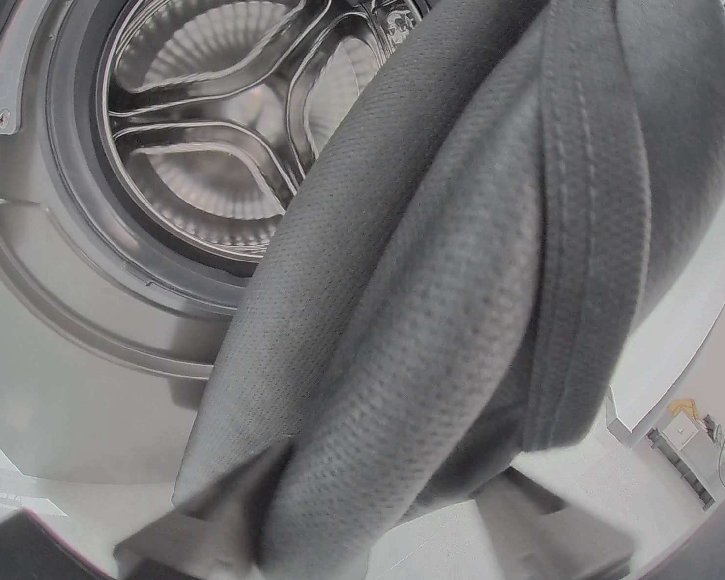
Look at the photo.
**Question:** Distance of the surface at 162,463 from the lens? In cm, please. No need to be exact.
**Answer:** 21

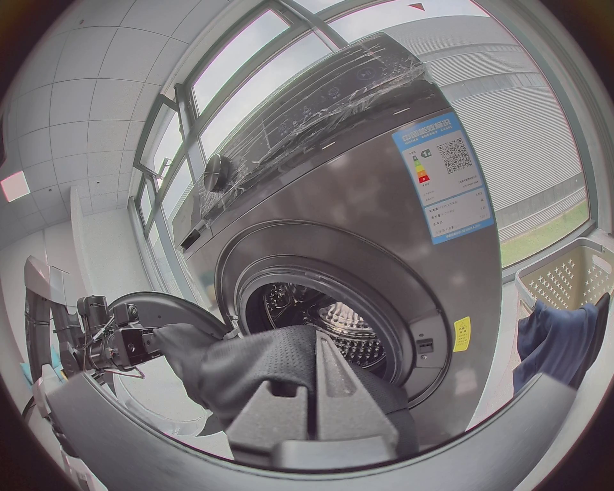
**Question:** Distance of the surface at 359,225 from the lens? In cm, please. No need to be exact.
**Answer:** 16

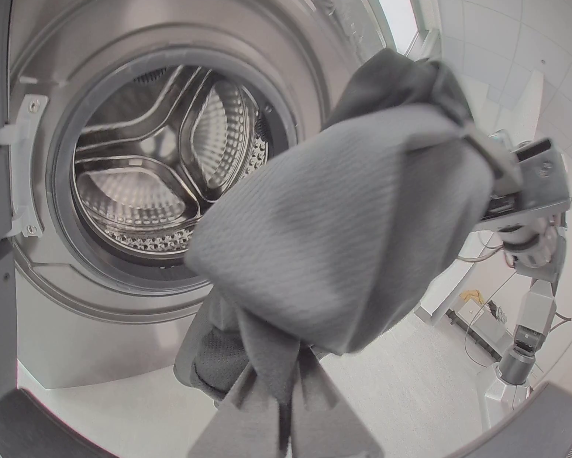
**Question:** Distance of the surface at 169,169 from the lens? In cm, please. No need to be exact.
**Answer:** 42

